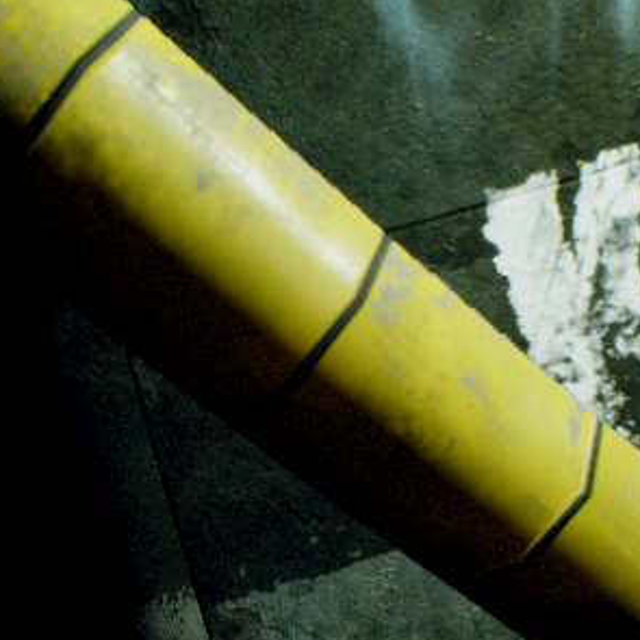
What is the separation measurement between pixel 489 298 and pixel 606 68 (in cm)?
86

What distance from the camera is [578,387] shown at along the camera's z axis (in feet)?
8.16

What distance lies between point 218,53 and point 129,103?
136 centimetres

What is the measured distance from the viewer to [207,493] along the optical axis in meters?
2.00

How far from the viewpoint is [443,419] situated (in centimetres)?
108

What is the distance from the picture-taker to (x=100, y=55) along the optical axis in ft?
3.02

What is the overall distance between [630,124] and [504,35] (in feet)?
1.77

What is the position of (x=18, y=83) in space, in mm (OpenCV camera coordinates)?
(-388, -298, 877)

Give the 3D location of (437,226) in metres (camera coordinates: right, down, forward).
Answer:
(0.36, -0.29, 2.48)

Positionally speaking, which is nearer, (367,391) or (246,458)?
(367,391)

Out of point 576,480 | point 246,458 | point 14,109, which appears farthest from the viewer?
point 246,458

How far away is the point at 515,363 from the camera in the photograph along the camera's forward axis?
3.86 ft

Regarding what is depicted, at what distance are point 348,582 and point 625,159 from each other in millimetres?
1721

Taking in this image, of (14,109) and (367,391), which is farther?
(367,391)

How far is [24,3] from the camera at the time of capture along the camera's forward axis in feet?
2.89

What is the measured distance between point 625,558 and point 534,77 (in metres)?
1.85

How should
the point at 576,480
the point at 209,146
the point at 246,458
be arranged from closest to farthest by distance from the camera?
the point at 209,146 < the point at 576,480 < the point at 246,458

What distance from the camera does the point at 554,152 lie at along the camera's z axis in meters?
2.63

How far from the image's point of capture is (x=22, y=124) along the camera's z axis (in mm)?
883

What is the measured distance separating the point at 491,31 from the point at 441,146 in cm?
39

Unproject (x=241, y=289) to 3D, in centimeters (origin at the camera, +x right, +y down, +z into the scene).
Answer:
(-12, -4, 98)

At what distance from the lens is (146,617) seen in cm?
186
